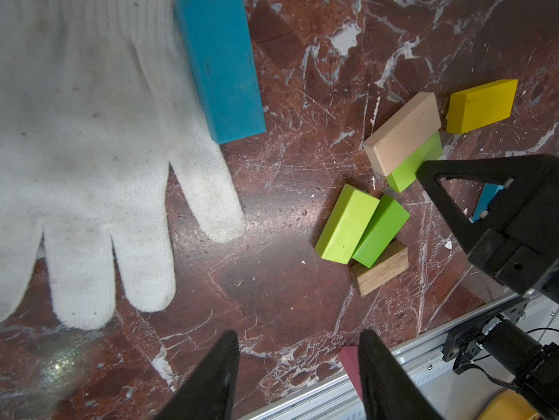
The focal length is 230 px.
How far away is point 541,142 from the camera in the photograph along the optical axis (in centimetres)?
25.0

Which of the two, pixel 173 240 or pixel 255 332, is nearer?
pixel 173 240

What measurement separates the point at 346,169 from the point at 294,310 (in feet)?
0.438

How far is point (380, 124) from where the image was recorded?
0.581ft

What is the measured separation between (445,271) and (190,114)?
1.085 ft

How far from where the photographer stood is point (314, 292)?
0.740ft

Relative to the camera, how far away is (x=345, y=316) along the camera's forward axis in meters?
0.256

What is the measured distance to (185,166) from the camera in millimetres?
140

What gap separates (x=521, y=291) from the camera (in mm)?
96

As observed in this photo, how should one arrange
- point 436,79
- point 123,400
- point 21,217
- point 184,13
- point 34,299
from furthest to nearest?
point 123,400, point 436,79, point 34,299, point 21,217, point 184,13

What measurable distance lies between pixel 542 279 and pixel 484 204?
19.8 cm

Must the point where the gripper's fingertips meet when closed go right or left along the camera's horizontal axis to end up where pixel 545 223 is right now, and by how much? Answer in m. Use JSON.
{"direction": "right", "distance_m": 0.109}

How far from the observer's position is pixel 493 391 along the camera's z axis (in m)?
0.595

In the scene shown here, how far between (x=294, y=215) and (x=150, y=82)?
117mm

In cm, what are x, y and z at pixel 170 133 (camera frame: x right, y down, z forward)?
(-5.8, -3.9, 13.2)

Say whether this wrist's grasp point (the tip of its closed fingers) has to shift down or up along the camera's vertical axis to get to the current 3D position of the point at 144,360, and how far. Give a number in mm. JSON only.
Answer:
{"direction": "down", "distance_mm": 61}

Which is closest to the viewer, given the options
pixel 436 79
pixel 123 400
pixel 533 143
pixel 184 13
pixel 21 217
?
pixel 184 13

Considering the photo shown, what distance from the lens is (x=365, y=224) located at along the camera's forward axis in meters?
0.192

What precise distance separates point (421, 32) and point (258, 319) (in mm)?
249

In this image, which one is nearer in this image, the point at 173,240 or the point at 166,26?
the point at 166,26

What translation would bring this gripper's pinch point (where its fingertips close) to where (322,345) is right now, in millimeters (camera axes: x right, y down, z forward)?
(42, 94, 169)

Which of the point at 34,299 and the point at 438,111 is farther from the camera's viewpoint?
the point at 438,111

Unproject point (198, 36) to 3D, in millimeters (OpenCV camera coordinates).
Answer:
(-36, -74, 110)

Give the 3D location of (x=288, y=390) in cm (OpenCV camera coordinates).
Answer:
(1.2, 19.7, 27.5)

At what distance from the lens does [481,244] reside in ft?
0.384

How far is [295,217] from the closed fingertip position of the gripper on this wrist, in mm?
101

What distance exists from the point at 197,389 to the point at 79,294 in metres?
0.129
